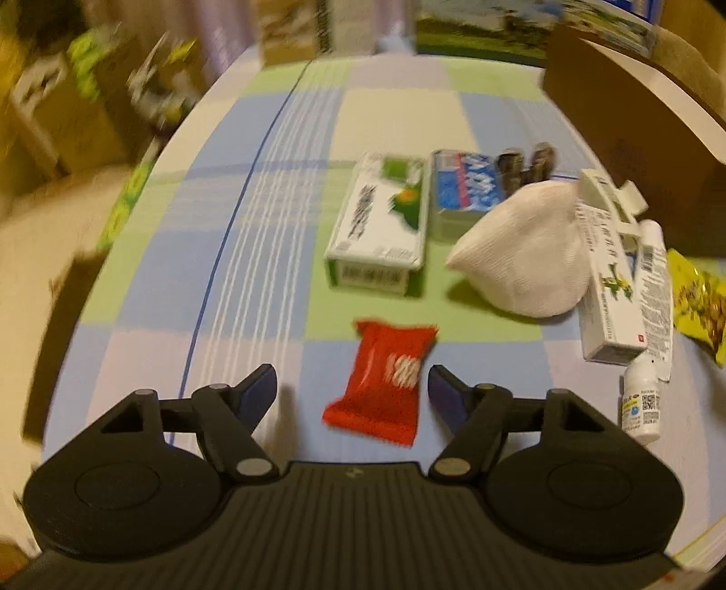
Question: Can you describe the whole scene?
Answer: A black gripper reaches over a table covered with a checked cloth in blue, green and white. A small red packet lies just ahead of it, with small boxes, a crumpled whitish item, a white tube and a small white bottle farther away or to the right. A brown box stands at the far right, and the background is blurry.

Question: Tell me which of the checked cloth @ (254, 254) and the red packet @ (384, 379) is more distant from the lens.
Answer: the checked cloth

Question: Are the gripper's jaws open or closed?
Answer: The jaws are open, with a gap between the two fingers.

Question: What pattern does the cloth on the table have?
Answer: It has a pattern of large checks in pale blue, green and white.

